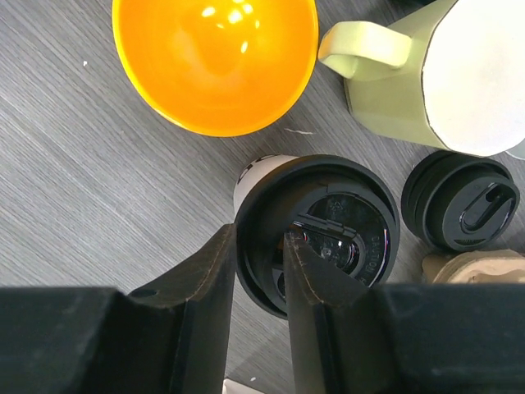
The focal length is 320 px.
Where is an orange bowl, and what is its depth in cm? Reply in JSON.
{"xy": [221, 66], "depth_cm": 21.1}
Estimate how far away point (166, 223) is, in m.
0.254
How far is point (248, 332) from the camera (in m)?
0.298
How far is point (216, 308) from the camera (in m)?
0.087
